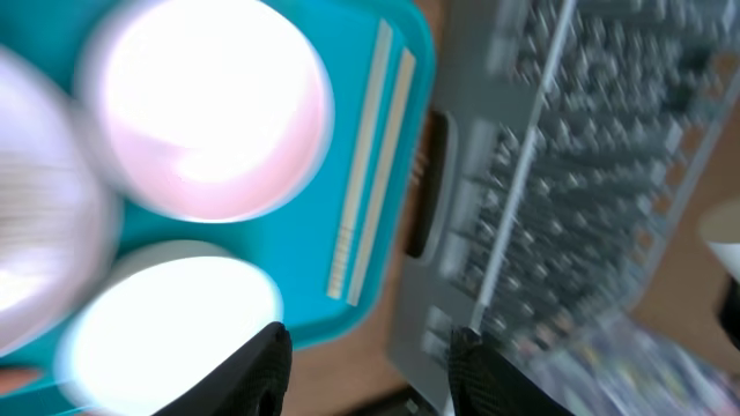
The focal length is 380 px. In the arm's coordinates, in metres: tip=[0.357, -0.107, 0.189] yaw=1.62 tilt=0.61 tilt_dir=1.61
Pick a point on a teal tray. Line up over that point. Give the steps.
Teal tray: pixel (283, 240)
Going straight down, the gripper lands at: (195, 150)
Gap right in the image ≈ 0.053 m
Gap up in the image ≈ -0.087 m
Image right, in the arm's axes = (cos(yaw), sin(yaw)) = (cos(1.62), sin(1.62)) = (-0.049, 0.999)
Image up, in the arm's axes = (-sin(yaw), cos(yaw)) = (-0.999, -0.049)
Move = gap right × image right + gap up × image up = 0.053 × (-0.049, 0.999) + (-0.087) × (-0.999, -0.049) = (0.084, 0.057) m
New position = tip + move = (0.357, -0.107) + (0.084, 0.057) = (0.441, -0.050) m
Length of the move = √(0.084² + 0.057²) = 0.102 m
Lined up before moving (within 0.02 m)? 0.102 ≥ 0.02, so no
